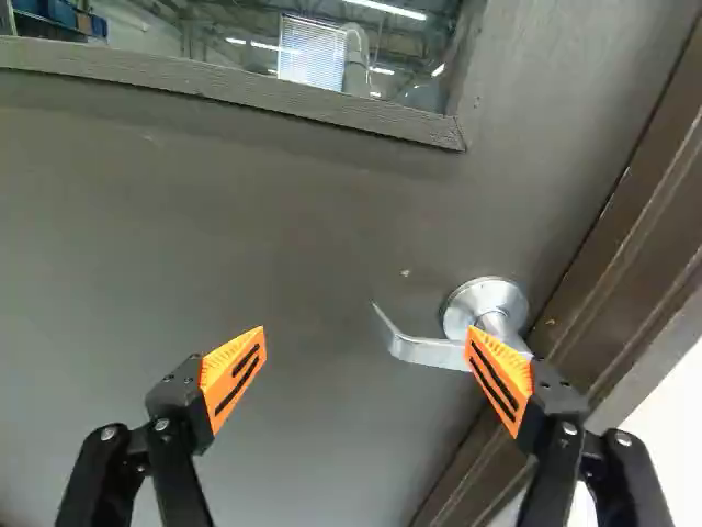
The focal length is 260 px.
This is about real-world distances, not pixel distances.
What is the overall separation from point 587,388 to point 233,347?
0.937 feet

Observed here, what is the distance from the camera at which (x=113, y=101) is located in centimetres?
18.9

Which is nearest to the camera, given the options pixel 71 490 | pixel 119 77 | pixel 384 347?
pixel 71 490

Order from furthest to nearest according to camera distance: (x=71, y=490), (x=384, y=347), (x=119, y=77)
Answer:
(x=384, y=347)
(x=119, y=77)
(x=71, y=490)

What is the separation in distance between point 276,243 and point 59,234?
0.201 m

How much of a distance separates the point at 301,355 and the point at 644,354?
0.300 meters

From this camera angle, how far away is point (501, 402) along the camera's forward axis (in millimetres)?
134

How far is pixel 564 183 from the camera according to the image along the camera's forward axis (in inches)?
8.46

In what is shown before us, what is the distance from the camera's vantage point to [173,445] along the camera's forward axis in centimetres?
9.8

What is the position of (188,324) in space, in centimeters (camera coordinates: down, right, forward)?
(5.3, -18.3, 27.6)

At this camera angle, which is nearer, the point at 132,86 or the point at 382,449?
the point at 132,86

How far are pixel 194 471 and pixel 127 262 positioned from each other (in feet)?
0.777

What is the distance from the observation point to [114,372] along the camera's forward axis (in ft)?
1.012

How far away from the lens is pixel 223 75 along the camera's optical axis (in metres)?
0.179

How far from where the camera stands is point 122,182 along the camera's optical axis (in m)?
0.214

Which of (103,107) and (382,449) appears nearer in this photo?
(103,107)

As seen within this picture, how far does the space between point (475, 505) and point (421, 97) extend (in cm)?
47.0

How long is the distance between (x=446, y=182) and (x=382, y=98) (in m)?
0.081

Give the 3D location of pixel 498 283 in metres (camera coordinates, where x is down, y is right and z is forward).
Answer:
(0.009, 0.133, 0.251)

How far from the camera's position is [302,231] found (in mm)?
233

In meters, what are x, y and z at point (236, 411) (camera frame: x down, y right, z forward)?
(0.176, -0.160, 0.336)

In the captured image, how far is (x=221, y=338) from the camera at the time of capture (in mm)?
285
